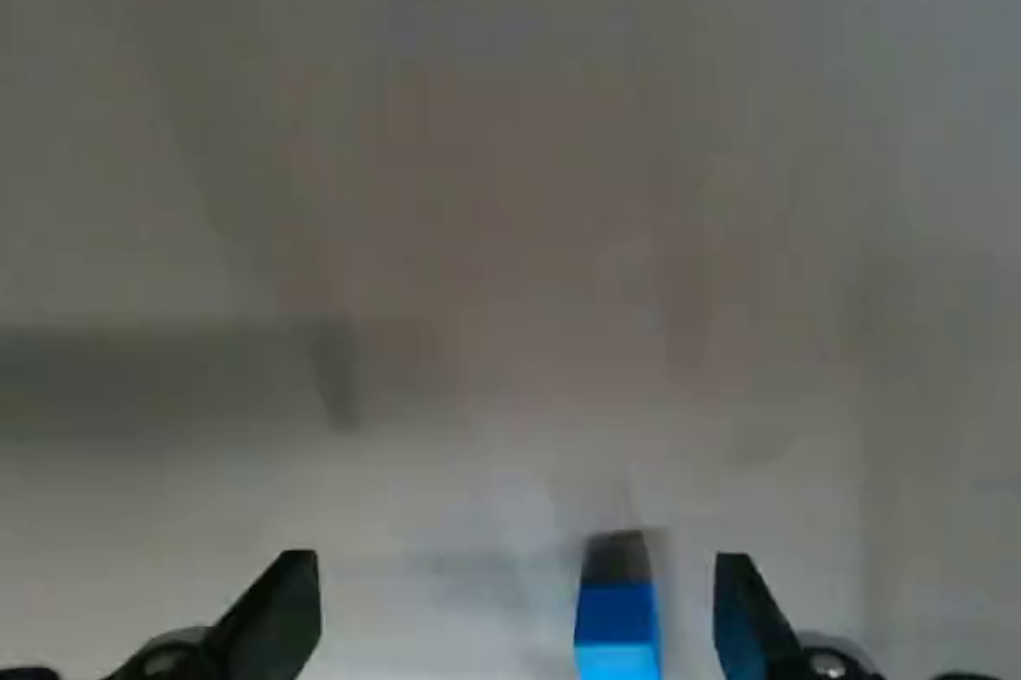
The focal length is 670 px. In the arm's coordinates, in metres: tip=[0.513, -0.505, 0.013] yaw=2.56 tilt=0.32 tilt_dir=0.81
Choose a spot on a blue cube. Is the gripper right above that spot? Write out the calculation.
Blue cube: at (616, 660)
Spot straight below the gripper: (526, 529)
Error right in the image: about 0.022 m
Error up in the image: about -0.021 m
Image right, in the arm's axes = (cos(yaw), sin(yaw)) = (cos(2.56), sin(2.56)) = (-0.836, 0.549)
Image up, in the arm's axes = (-sin(yaw), cos(yaw)) = (-0.549, -0.836)
Move = error right * image right + error up * image up = 0.022 * (-0.836, 0.549) + (-0.021) * (-0.549, -0.836) = (-0.007, 0.030) m
Target = tip + move = (0.513, -0.505) + (-0.007, 0.030) = (0.506, -0.475) m
Distance to move = sqrt((-0.007)^2 + 0.030^2) = 0.031 m
Lined up (within 0.02 m)? 0.031 >= 0.02, so no
